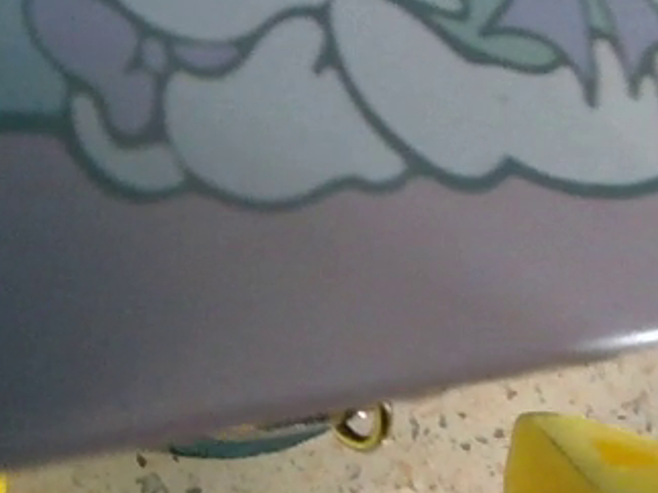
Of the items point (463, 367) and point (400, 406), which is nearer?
point (463, 367)

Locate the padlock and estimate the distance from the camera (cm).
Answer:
[263, 443], 11.5 cm

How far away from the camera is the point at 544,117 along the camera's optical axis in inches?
1.90

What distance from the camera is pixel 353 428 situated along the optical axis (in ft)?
0.411

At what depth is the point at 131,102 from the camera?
3.5 centimetres

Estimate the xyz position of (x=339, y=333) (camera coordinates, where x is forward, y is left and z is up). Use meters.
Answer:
(0.039, 0.000, -0.004)

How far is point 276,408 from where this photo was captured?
37mm

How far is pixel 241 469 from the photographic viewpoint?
4.52 inches

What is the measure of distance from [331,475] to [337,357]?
88 millimetres

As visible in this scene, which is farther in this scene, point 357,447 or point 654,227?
point 357,447

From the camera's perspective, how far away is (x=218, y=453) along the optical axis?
0.113 meters

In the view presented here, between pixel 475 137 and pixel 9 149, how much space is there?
0.083 feet

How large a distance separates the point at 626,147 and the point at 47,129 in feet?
0.118

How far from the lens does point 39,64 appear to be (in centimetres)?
3.3

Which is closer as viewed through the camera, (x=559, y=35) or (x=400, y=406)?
(x=559, y=35)

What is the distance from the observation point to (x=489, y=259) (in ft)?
0.146

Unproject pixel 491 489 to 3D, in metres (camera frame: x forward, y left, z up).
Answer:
(0.137, -0.026, -0.039)
